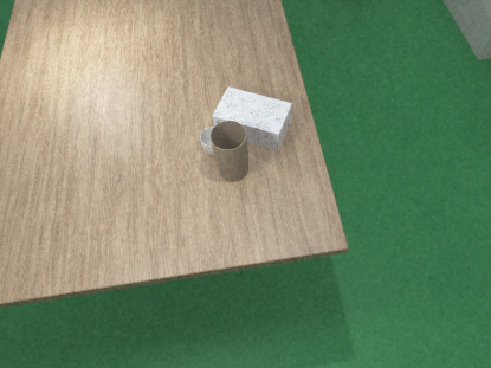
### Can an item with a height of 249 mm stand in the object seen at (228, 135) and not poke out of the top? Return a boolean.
false

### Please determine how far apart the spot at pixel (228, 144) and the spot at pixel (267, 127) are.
106 mm

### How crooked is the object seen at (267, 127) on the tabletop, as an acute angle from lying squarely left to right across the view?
21°

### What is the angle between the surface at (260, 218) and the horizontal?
0°

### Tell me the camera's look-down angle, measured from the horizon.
60°

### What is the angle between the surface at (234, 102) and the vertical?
90°

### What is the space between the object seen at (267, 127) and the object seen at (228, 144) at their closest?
48 mm

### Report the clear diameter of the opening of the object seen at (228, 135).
80 mm

